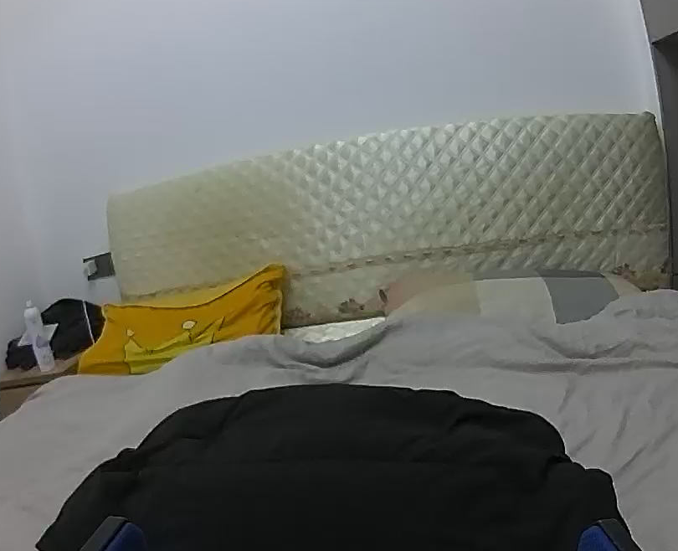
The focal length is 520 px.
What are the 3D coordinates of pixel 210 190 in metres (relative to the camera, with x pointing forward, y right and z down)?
(1.498, -0.381, -0.262)

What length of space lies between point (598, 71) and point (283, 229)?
1057mm

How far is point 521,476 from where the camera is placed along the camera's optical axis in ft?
1.260

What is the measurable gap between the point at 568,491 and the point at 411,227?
1088mm

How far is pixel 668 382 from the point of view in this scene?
27.84 inches

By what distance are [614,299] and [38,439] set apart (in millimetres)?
1285

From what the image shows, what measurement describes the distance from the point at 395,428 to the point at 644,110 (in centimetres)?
138.4

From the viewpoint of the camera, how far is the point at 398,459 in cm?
41.2

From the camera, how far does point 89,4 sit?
1.516 meters

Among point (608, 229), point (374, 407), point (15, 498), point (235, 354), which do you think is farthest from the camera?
point (608, 229)

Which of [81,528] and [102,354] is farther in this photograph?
[102,354]

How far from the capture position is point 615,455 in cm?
56.9

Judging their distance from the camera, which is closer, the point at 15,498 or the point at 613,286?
the point at 15,498

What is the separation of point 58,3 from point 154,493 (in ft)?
6.186

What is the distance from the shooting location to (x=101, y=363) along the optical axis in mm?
1277

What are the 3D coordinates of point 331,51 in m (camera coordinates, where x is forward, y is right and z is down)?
(1.444, -0.028, -0.677)

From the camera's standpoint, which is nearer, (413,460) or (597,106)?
(413,460)

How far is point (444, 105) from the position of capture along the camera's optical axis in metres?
1.415

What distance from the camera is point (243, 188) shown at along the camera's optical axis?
148.0cm

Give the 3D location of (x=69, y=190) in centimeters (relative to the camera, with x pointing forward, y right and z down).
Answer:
(167.3, -96.5, -34.5)

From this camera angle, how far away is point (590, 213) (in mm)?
1300

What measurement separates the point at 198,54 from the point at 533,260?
1194mm

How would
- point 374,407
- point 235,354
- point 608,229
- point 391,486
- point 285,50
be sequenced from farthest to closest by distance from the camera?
point 285,50, point 608,229, point 235,354, point 374,407, point 391,486
